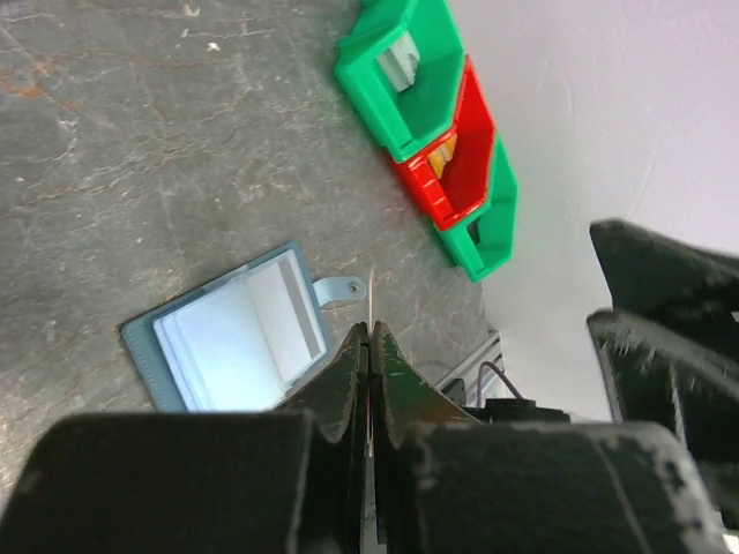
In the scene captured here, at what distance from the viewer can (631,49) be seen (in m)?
0.635

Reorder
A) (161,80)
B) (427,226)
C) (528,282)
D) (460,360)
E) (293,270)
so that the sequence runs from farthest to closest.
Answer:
(528,282), (460,360), (427,226), (293,270), (161,80)

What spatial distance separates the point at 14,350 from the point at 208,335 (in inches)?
3.97

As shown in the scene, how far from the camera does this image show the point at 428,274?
23.34 inches

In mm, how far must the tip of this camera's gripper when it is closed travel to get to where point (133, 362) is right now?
173

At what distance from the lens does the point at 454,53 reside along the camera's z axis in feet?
1.796

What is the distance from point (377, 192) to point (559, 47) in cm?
41.6

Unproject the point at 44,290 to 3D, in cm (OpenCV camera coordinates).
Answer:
(-16.3, 0.6, 21.9)

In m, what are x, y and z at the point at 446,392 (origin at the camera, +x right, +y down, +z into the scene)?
(0.093, 0.153, 0.604)

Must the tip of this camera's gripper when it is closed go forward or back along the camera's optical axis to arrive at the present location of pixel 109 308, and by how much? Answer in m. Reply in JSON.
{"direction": "forward", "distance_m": 0.096}

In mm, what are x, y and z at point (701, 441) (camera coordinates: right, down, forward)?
(132, 66, 181)

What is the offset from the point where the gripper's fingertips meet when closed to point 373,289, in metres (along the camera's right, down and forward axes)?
(-0.001, -0.008, 0.325)

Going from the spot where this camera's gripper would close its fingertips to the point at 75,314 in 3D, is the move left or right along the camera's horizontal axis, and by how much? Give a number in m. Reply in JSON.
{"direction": "left", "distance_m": 0.153}

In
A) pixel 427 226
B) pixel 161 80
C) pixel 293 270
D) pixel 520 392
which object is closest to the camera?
pixel 161 80

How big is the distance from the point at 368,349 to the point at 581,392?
757 mm

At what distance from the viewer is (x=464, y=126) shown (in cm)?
63.1

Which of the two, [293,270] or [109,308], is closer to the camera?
[109,308]

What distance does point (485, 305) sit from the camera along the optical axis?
0.785 meters

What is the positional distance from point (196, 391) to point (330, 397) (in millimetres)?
221

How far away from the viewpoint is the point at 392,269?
1.679ft

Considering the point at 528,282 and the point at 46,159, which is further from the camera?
the point at 528,282

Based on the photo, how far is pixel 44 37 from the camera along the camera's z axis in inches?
8.99

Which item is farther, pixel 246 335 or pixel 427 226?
pixel 427 226

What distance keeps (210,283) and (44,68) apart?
0.473 ft

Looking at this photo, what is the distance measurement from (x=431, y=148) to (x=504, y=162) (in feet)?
0.733

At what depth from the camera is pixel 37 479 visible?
3.2cm

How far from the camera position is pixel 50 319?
0.724 ft
